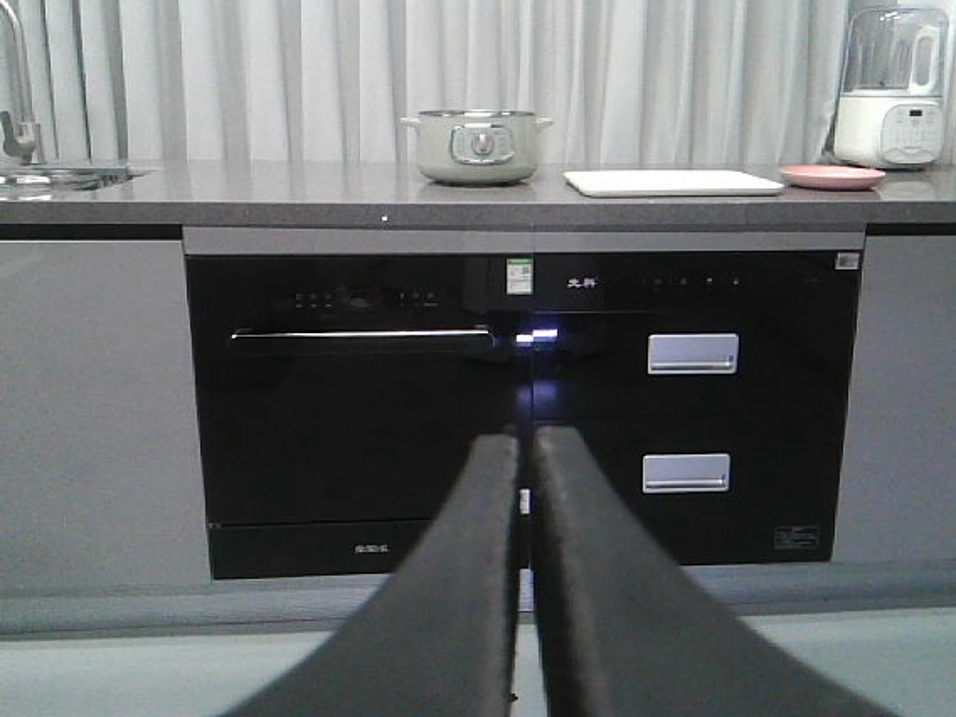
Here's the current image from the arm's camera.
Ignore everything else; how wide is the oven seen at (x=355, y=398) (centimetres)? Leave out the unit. 57.4
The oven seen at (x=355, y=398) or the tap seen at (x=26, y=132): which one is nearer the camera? oven
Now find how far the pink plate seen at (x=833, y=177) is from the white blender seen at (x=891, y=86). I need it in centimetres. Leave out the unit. 49.4
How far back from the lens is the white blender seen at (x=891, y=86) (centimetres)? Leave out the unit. 188.7
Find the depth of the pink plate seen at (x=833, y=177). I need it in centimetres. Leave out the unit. 154.7
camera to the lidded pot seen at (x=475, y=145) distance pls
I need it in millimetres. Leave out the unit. 1524
